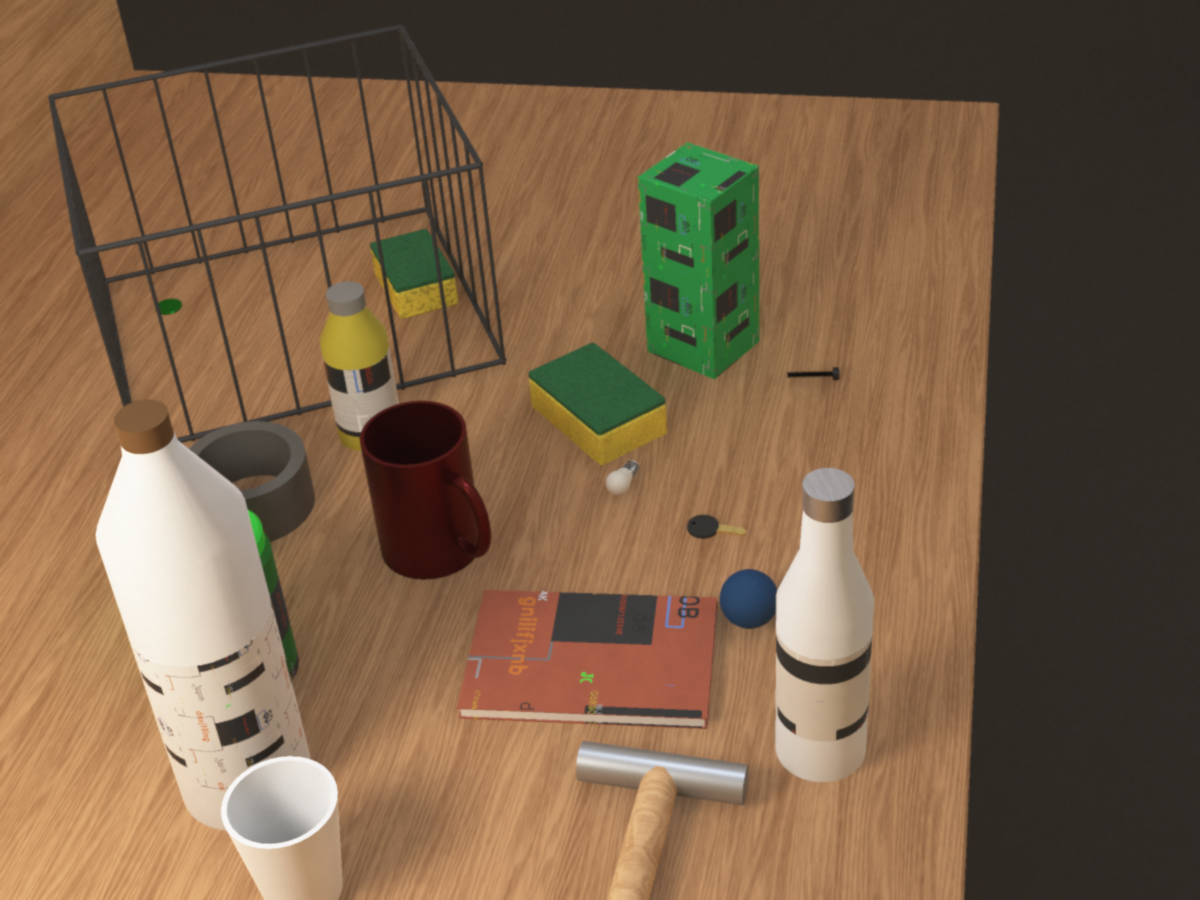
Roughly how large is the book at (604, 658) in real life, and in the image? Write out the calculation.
Real size ~ 17.3 cm
Edges: (469, 653), (712, 663)
Size in pixels = sqrt((712 - 469)**2 + (663 - 653)**2) = 243 px
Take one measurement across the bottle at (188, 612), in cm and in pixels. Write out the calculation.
Real size ~ 8.6 cm
Edges: (127, 633), (266, 586)
Size in pixels = sqrt((266 - 127)**2 + (633 - 586)**2) = 147 px
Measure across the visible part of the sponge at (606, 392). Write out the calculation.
Real size ~ 7.7 cm
Edges: (568, 436), (627, 368)
Size in pixels = sqrt((627 - 568)**2 + (436 - 368)**2) = 90 px
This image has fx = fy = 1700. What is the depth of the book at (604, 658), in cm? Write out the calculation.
Distance from the camera = focal length * real size / size in pixels = 1700 * 17.3 / 243 = 121.0 cm
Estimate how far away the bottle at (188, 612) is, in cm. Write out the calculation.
Distance from the camera = focal length * real size / size in pixels = 1700 * 8.6 / 147 = 99.5 cm
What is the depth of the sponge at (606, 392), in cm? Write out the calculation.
Distance from the camera = focal length * real size / size in pixels = 1700 * 7.7 / 90 = 145.4 cm
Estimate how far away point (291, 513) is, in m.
1.335
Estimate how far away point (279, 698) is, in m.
1.077
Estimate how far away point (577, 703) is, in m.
1.170
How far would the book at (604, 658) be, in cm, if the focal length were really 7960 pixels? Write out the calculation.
Distance from the camera = focal length * real size / size in pixels = 7960 * 17.3 / 243 = 566.7 cm
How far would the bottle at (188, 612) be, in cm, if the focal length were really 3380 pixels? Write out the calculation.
Distance from the camera = focal length * real size / size in pixels = 3380 * 8.6 / 147 = 197.7 cm
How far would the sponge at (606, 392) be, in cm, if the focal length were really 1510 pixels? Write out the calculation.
Distance from the camera = focal length * real size / size in pixels = 1510 * 7.7 / 90 = 129.2 cm
